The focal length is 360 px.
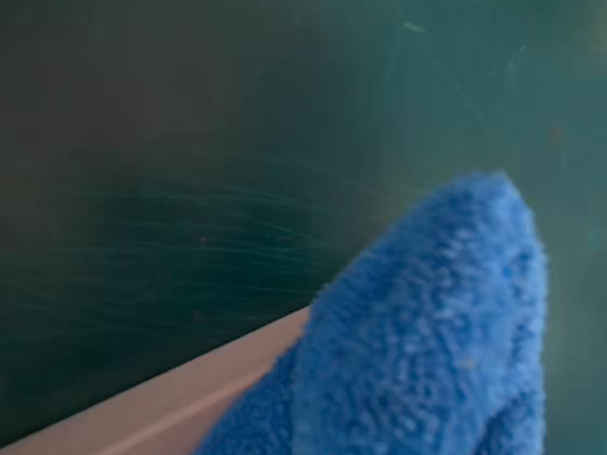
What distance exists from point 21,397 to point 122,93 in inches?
2.50

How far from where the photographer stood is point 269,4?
92 millimetres

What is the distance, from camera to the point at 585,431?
173mm

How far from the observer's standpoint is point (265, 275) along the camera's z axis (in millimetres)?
100

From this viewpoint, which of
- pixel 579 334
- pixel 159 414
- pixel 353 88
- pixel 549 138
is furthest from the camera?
pixel 579 334

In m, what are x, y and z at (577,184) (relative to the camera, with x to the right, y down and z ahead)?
(0.120, -0.018, 0.143)

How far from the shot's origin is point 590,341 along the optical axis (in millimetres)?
164

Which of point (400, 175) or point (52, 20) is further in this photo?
point (400, 175)

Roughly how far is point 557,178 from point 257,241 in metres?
0.126

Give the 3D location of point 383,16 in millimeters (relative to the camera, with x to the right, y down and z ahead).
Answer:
(23, -54, 103)

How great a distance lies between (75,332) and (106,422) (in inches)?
0.78

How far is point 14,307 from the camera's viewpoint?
8.2cm

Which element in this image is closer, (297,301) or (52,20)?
(52,20)

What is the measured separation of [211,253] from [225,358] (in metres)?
0.024

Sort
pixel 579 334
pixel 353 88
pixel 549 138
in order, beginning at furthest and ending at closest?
pixel 579 334 → pixel 549 138 → pixel 353 88

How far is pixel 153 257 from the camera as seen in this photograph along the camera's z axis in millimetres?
90

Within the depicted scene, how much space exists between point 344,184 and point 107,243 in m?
0.059

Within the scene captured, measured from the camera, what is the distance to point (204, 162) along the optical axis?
91 mm

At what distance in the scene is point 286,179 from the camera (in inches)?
3.88

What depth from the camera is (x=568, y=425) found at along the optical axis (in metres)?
0.165

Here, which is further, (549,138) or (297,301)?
(549,138)

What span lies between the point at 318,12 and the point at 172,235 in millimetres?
63

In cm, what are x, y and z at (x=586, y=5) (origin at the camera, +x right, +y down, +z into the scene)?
(10.9, -8.0, 13.1)
